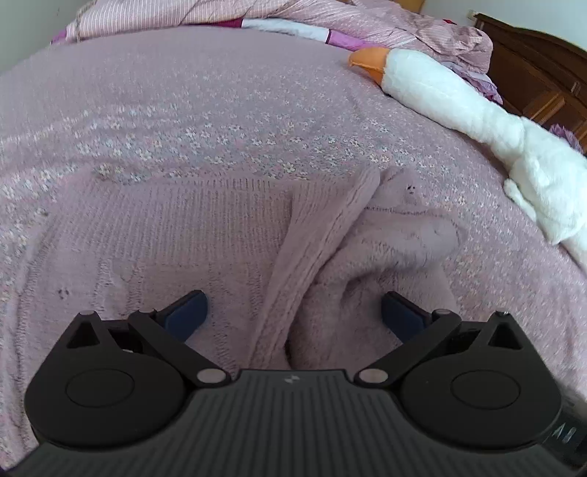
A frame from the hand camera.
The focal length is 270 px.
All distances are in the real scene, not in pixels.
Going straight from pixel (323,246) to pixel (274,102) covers 28 centimetres.
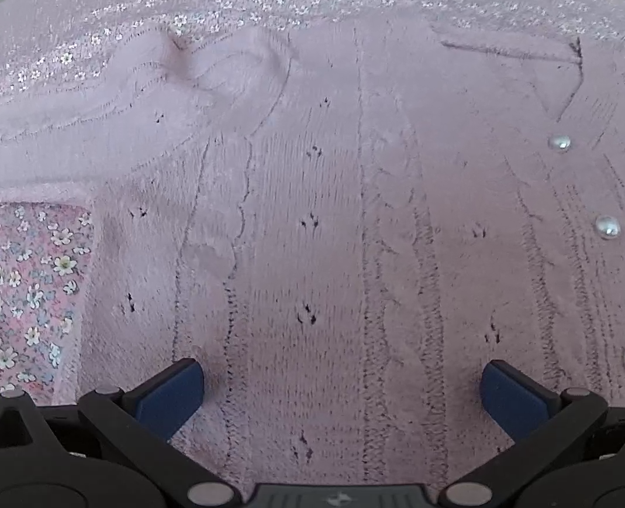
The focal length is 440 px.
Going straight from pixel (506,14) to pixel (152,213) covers 36 centimetres.
